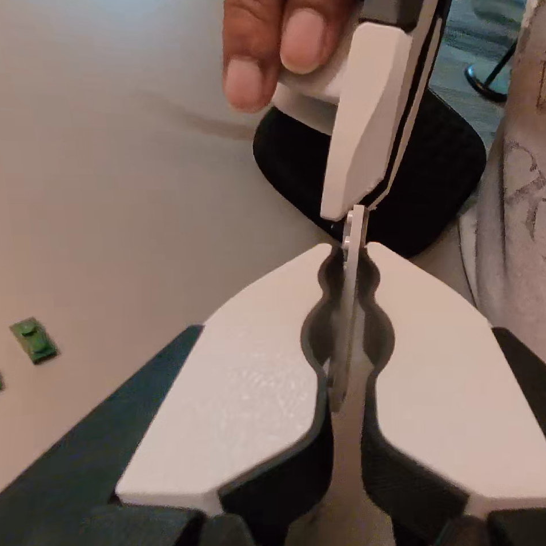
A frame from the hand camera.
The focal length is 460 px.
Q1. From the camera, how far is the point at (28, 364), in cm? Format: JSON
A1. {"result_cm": 18.1}

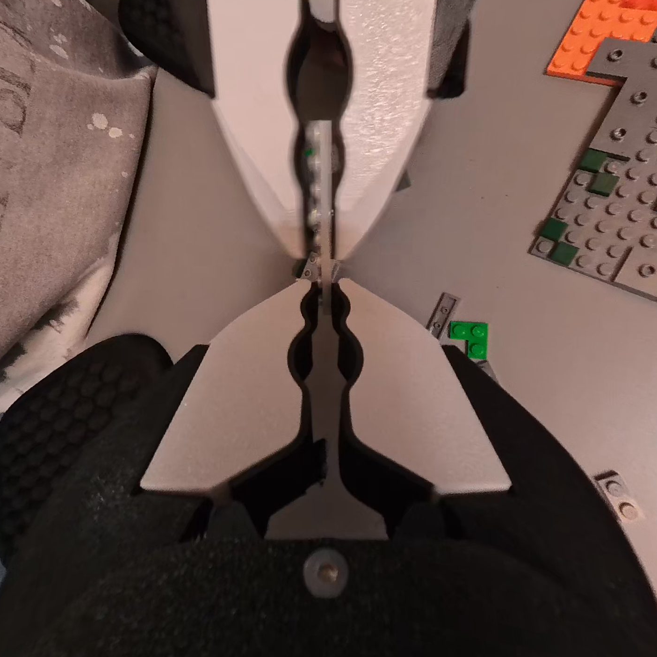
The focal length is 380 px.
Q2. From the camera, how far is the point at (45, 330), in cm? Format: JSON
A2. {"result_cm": 26.8}

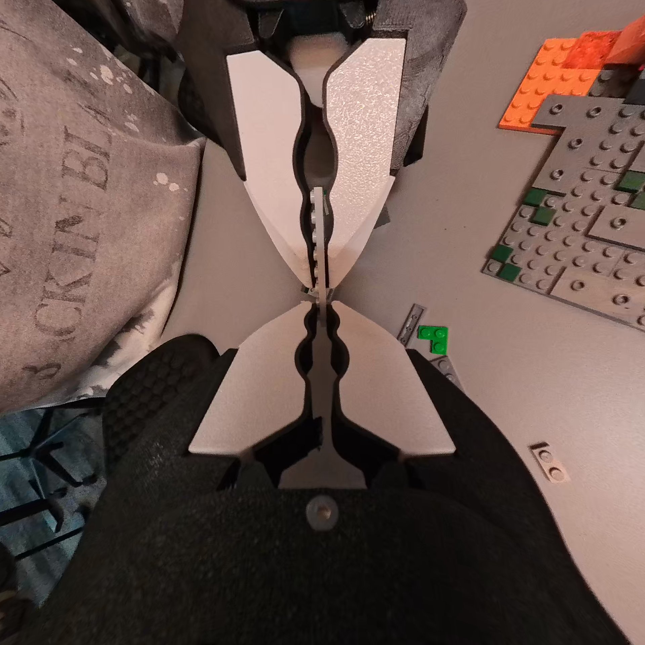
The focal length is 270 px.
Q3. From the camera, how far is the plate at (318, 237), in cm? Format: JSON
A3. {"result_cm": 11.8}

